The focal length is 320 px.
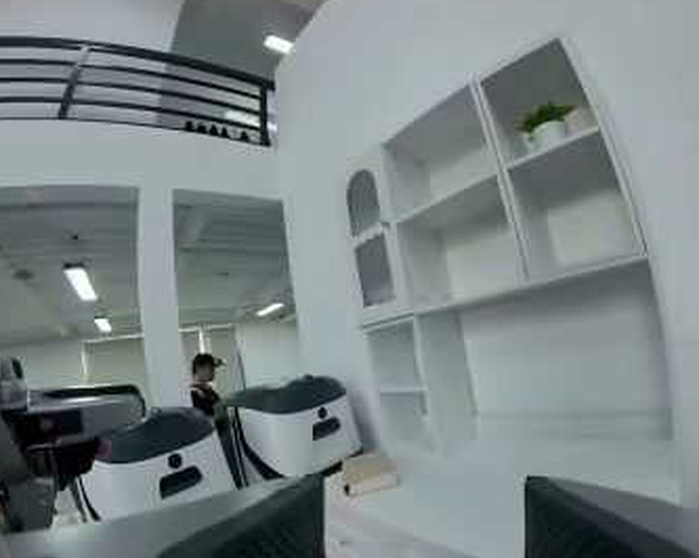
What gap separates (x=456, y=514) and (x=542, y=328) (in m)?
0.65

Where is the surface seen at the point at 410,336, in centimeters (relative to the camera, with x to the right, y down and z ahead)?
(26.9, 25.7, 138.4)

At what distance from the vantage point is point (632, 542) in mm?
32

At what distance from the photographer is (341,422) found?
1.48m

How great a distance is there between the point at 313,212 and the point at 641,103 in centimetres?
181.3

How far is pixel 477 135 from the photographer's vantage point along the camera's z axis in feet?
3.63

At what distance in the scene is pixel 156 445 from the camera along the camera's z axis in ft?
3.14

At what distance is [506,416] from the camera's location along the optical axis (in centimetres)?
97.9

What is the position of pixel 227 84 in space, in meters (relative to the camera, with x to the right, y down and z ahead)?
(-1.234, -1.902, 2.947)

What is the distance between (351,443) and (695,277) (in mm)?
1575

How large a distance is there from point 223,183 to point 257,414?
66.87 inches

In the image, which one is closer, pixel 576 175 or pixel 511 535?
pixel 511 535

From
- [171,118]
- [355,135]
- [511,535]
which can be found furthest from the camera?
[171,118]

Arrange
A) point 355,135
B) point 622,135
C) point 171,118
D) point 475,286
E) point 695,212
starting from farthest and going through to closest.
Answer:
point 171,118, point 355,135, point 475,286, point 622,135, point 695,212

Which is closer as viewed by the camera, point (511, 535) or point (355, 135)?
point (511, 535)

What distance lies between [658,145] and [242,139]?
287.5 centimetres

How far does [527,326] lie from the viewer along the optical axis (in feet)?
3.12

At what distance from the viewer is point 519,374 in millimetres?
960

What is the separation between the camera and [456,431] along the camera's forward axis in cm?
100.6

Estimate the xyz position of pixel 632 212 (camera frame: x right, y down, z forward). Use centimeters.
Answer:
(59.5, -16.9, 51.9)

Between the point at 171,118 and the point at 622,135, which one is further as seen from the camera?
the point at 171,118

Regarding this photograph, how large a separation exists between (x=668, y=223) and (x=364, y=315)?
3.490 feet

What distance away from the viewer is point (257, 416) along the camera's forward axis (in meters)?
1.35
